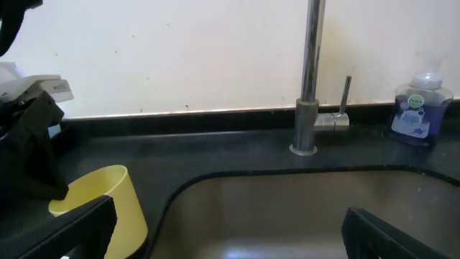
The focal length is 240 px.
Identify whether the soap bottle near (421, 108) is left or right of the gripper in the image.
right

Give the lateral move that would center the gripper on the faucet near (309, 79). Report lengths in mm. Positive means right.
+104

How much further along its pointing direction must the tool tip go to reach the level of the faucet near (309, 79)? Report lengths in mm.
286

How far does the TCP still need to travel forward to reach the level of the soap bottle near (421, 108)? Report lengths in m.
0.266

